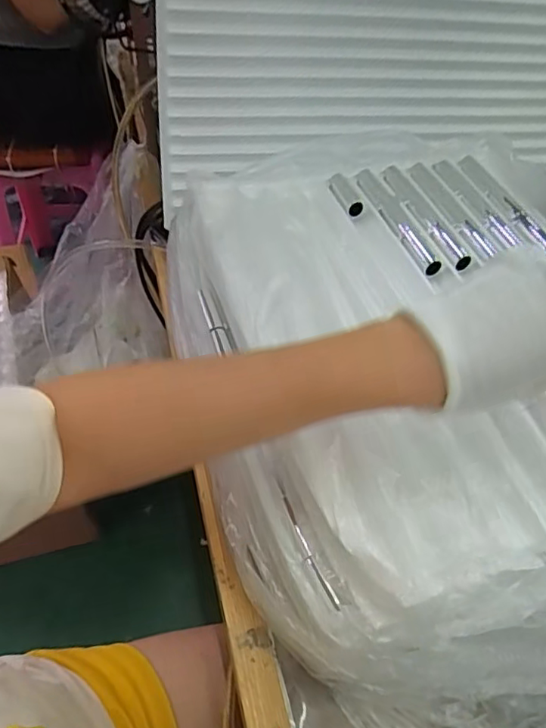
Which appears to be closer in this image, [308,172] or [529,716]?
[529,716]

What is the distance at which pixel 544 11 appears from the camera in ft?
2.068

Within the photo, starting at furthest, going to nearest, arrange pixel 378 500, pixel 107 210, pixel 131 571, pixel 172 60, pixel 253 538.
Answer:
pixel 131 571
pixel 107 210
pixel 172 60
pixel 253 538
pixel 378 500

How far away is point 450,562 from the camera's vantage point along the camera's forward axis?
292 mm

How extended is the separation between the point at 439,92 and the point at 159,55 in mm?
301

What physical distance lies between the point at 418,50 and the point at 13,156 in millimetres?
913

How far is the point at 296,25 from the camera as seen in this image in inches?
23.00

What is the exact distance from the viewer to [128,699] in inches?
17.89

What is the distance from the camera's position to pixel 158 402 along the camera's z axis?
1.083ft

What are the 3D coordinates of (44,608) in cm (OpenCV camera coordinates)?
(-44.7, 48.5, 100.2)

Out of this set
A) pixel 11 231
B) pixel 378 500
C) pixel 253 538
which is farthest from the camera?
pixel 11 231

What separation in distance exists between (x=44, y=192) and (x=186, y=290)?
135.0 cm

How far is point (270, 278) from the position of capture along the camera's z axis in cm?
43.0

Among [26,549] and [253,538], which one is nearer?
[253,538]

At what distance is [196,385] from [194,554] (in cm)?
85.5

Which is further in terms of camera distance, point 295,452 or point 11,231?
point 11,231

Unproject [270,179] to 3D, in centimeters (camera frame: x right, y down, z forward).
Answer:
(-0.4, -16.7, 57.0)

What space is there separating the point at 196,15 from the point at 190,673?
61.2 centimetres

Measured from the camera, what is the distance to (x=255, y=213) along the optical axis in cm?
49.5

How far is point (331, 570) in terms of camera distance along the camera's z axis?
32.9 cm

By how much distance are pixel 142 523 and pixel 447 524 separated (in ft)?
3.126

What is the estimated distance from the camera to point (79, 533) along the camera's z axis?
112.6 centimetres

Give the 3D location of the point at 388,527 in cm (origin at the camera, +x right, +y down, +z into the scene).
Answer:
(6.6, 9.7, 30.8)
